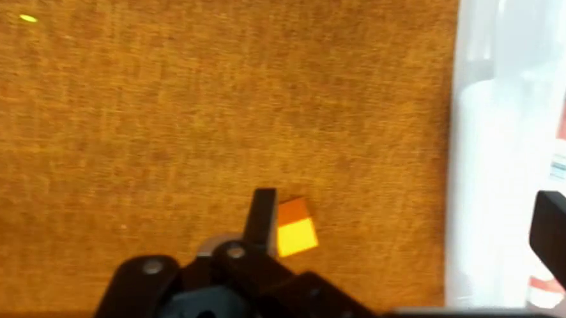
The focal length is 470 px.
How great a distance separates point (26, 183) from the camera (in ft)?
0.97

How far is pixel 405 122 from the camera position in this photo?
31.0 centimetres

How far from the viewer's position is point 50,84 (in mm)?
273

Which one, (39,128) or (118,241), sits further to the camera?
(118,241)

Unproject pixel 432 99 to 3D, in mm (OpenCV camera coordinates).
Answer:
(99, -39, 304)

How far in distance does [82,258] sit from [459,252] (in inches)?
10.26

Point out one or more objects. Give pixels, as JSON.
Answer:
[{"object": "storage bin", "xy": [508, 52]}]

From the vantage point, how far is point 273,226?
0.14 meters

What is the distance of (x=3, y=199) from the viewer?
29.8 centimetres

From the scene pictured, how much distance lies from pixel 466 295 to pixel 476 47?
0.603 ft

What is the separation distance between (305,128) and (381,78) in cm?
5.8

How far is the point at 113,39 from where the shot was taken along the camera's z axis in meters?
0.27

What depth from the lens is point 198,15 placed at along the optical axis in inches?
10.51

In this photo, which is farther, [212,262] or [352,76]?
[352,76]

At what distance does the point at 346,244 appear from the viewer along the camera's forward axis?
0.35 m

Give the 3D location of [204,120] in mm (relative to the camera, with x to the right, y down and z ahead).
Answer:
(-48, -24, 294)

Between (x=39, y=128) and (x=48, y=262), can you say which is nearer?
(x=39, y=128)

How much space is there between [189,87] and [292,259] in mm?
147
